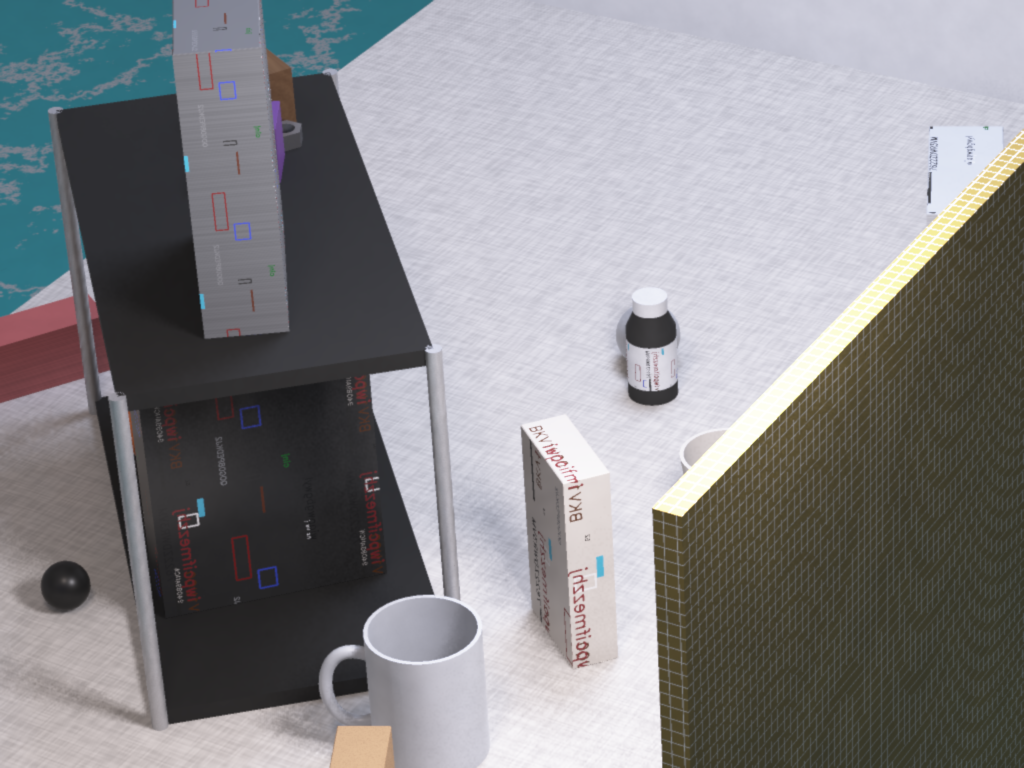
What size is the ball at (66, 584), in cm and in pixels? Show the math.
Real span ≈ 3.9 cm
Opposite edges: (48, 603), (82, 568)
Span in the image = √((82 − 48)² + (603 − 568)²) = 49 px
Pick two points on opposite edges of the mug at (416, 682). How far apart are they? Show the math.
Real span ≈ 12.6 cm
Opposite edges: (319, 690), (485, 678)
Span in the image = √((485 − 319)² + (690 − 678)²) = 166 px
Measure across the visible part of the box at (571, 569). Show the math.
Real span ≈ 19.5 cm
Opposite edges: (562, 415), (578, 667)
Span in the image = √((578 − 562)² + (667 − 415)²) = 253 px
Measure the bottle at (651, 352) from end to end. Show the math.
Real span ≈ 10.4 cm
Opposite edges: (649, 287), (653, 405)
Span in the image = √((653 − 649)² + (405 − 287)²) = 118 px
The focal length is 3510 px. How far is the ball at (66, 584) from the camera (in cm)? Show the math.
Distance from the camera = focal length × real span / span in the image = 3510 × 3.9 / 49 = 279.4 cm
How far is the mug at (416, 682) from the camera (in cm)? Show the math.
Distance from the camera = focal length × real span / span in the image = 3510 × 12.6 / 166 = 266.4 cm
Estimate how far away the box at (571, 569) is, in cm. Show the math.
Distance from the camera = focal length × real span / span in the image = 3510 × 19.5 / 253 = 270.5 cm
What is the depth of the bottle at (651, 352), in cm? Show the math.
Distance from the camera = focal length × real span / span in the image = 3510 × 10.4 / 118 = 309.4 cm
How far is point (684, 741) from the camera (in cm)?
215.9
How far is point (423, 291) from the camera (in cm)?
322.0
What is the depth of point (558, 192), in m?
3.37
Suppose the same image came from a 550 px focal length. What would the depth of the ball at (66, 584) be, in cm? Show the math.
Distance from the camera = focal length × real span / span in the image = 550 × 3.9 / 49 = 43.8 cm
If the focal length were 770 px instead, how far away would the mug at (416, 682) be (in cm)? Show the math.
Distance from the camera = focal length × real span / span in the image = 770 × 12.6 / 166 = 58.4 cm
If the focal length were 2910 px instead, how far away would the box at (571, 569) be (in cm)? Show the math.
Distance from the camera = focal length × real span / span in the image = 2910 × 19.5 / 253 = 224.3 cm
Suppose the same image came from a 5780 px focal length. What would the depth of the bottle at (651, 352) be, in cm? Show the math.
Distance from the camera = focal length × real span / span in the image = 5780 × 10.4 / 118 = 509.4 cm
